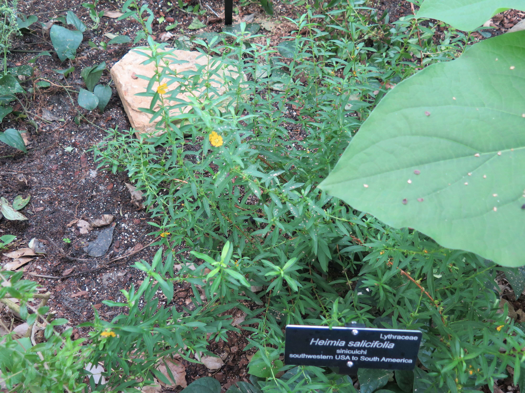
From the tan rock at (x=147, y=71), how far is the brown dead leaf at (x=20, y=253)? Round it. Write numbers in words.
Fourteen inches.
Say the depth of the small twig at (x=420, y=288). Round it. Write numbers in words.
Twenty inches.
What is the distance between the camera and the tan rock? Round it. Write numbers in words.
Thirty-three inches.
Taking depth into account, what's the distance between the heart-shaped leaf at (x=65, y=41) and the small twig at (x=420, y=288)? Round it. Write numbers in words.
Twenty-eight inches.
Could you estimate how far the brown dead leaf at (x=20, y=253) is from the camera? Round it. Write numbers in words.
Twenty-seven inches.
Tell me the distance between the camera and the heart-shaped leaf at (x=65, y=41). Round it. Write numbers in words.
Thirty-four inches.
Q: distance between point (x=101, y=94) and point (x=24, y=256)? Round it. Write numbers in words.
Eleven inches.
